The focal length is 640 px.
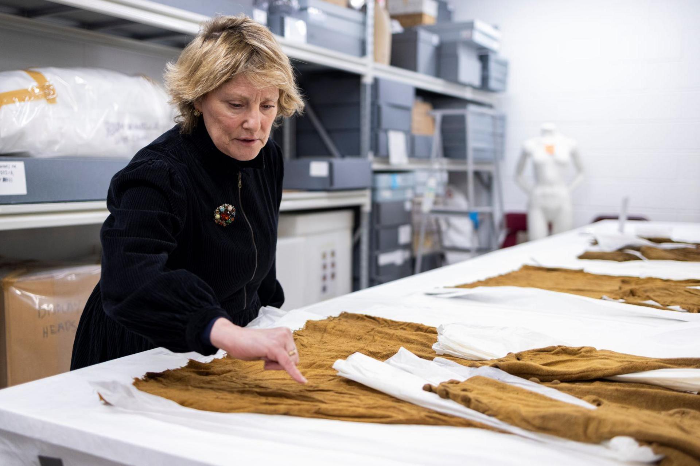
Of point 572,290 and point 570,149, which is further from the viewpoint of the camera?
point 570,149

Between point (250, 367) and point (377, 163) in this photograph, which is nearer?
point (250, 367)

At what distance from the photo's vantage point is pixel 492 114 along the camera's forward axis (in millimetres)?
4445

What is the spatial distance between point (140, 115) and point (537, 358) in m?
1.58

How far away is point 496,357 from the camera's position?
3.10 ft

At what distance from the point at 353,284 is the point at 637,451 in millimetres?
3094

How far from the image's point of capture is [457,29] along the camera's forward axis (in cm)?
421

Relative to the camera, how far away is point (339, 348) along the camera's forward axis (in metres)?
1.01

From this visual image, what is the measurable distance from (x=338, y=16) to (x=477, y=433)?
283 cm

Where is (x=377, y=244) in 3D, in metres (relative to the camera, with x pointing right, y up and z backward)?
(0.16, -0.06, -3.61)

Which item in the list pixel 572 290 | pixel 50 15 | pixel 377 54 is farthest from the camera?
pixel 377 54

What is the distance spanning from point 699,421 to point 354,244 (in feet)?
9.77

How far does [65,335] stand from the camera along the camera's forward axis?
1787 millimetres

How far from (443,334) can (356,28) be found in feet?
8.70

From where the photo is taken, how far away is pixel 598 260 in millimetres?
2082

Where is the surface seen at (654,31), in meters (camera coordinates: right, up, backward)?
(2.27, 1.50, -4.74)

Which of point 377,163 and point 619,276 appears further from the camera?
point 377,163

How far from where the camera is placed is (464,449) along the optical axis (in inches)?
25.7

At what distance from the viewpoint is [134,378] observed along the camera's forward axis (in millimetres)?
875

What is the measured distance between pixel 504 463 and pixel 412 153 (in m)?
3.51

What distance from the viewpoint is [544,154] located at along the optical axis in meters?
4.34

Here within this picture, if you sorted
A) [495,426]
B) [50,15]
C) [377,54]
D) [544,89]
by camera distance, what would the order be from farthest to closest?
[544,89]
[377,54]
[50,15]
[495,426]

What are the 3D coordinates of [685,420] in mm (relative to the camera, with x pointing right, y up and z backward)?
(369, -206, -697)
